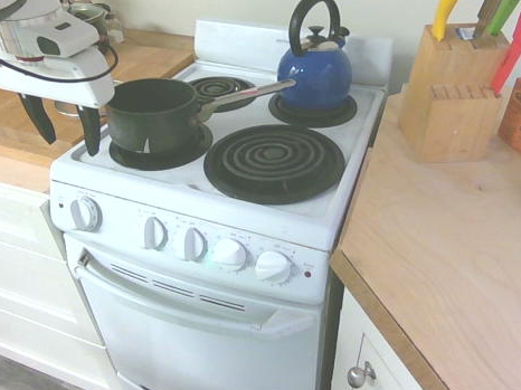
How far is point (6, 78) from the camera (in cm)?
63.3
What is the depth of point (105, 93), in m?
0.596
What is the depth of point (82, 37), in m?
0.558
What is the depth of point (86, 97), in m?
0.593
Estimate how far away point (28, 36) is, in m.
0.542
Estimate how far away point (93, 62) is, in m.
0.573
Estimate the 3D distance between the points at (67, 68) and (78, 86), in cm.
2.7
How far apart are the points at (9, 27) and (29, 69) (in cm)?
7.9
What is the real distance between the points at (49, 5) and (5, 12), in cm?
8.3
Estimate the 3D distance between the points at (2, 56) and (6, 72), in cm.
2.4
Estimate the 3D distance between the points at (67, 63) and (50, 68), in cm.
4.9
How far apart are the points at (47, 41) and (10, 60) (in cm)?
11.4
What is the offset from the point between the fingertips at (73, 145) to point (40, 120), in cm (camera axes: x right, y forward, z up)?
-4.1, -2.0, 4.0
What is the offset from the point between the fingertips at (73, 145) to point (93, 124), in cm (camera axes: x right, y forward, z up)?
5.1, -4.6, 3.1
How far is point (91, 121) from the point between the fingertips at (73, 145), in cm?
8.2
